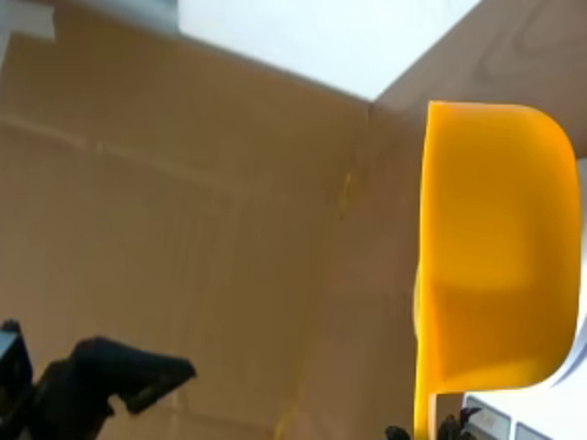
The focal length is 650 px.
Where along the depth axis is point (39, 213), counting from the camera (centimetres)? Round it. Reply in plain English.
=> The camera sees point (39, 213) at a depth of 110 centimetres.
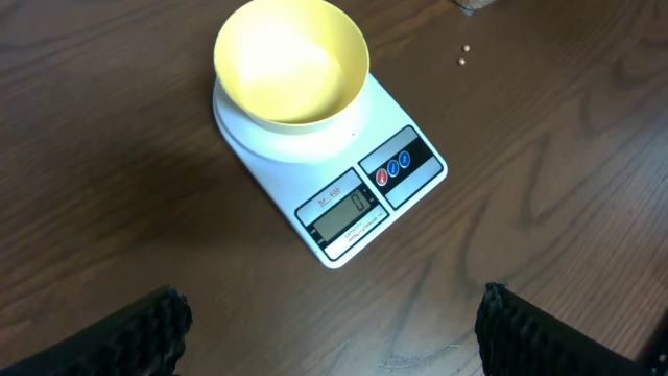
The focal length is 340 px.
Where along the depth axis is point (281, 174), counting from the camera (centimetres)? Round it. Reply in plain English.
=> The camera sees point (281, 174) at a depth of 29 centimetres.
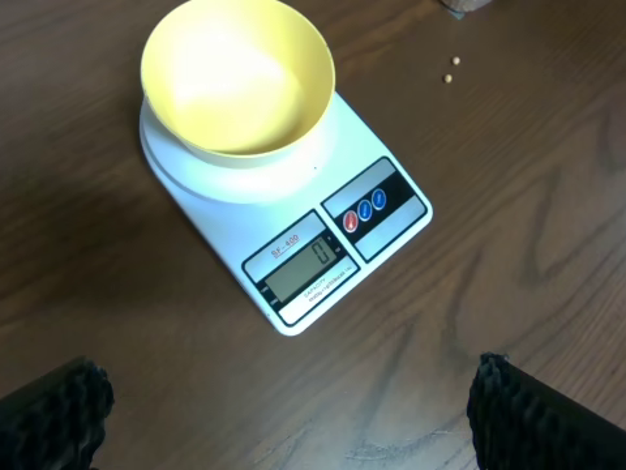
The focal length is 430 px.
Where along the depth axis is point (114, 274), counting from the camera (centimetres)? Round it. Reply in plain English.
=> The camera sees point (114, 274) at a depth of 29 centimetres.
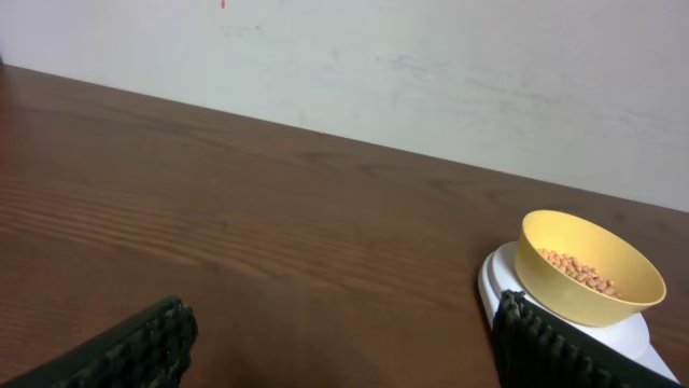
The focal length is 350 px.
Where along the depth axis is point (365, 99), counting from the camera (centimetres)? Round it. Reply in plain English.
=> The camera sees point (365, 99) at a depth of 58 centimetres.
